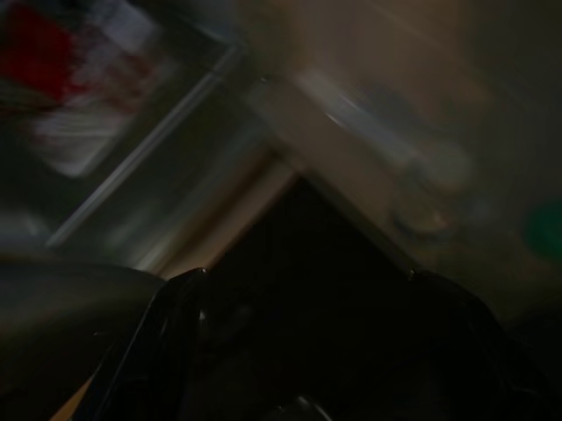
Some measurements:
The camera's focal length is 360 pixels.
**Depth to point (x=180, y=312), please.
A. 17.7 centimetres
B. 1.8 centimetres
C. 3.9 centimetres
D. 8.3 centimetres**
D.

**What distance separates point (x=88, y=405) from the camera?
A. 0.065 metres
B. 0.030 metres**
A.

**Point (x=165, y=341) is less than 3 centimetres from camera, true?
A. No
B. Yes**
A.

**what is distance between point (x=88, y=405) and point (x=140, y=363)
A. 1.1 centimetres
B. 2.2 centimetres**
A.

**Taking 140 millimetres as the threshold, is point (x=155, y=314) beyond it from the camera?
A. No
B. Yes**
A.

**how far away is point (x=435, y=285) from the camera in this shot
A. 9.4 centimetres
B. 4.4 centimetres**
A.

